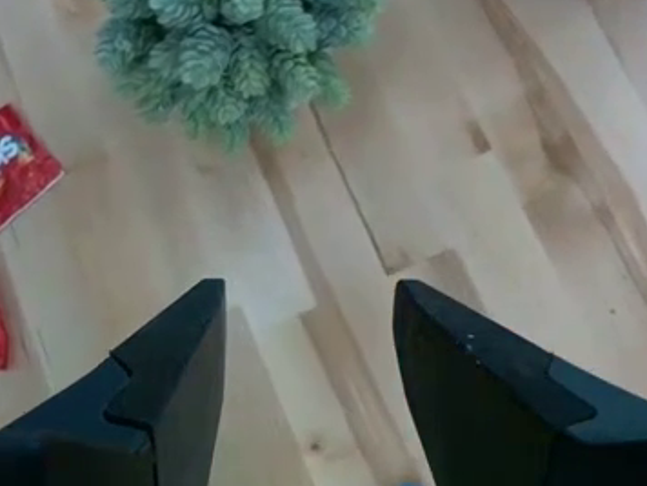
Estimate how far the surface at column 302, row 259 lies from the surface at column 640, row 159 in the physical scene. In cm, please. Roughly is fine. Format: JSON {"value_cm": 20}
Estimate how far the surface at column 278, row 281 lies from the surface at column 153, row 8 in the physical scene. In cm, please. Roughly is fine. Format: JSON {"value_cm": 18}
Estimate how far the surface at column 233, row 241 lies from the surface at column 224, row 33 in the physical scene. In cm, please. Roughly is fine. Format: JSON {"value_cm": 15}
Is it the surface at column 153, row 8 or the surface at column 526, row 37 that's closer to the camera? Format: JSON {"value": "surface at column 153, row 8"}
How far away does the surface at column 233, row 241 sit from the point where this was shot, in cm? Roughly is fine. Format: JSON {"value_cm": 36}
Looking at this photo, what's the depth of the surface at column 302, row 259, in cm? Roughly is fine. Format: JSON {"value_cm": 36}
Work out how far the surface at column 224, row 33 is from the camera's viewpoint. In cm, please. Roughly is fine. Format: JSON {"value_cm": 25}
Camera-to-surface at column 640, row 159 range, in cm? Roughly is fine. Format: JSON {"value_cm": 35}
